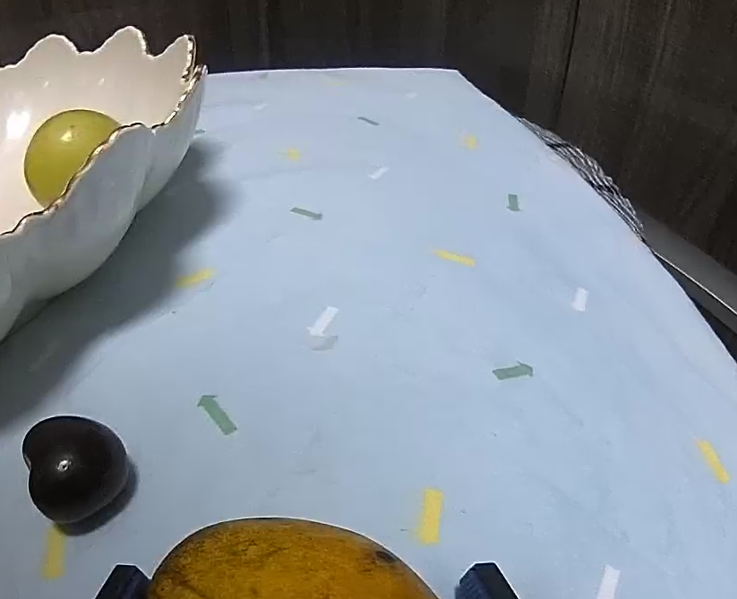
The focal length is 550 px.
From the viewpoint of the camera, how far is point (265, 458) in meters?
0.139

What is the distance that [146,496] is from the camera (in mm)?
127

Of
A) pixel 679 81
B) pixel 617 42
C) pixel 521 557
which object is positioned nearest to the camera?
pixel 521 557

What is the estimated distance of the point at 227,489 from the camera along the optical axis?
0.131 metres

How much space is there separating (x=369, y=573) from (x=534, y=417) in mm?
83

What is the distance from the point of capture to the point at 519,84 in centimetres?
40.3

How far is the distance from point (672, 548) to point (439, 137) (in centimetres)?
24.2

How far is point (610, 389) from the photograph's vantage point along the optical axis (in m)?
0.163

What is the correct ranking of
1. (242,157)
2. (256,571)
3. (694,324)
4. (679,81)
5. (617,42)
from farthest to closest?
(617,42) > (679,81) > (242,157) > (694,324) > (256,571)

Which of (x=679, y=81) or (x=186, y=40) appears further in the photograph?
(x=679, y=81)

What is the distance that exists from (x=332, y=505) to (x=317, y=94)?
0.984 feet

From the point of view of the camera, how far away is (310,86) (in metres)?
0.372

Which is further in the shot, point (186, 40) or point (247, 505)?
point (186, 40)

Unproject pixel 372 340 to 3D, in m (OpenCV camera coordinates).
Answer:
(0.001, 0.013, 0.175)

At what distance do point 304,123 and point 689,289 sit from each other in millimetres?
284

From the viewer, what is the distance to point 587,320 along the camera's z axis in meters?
0.188

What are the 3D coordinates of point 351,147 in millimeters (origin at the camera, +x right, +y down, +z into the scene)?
(-7, -82, 289)

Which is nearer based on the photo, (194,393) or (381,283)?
(194,393)

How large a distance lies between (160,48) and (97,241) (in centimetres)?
47.9

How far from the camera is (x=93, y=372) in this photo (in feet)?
0.525

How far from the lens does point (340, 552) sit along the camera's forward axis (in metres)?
0.091

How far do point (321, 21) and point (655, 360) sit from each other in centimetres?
50.0

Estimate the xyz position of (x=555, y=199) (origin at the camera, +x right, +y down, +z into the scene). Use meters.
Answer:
(0.089, -0.051, 0.253)
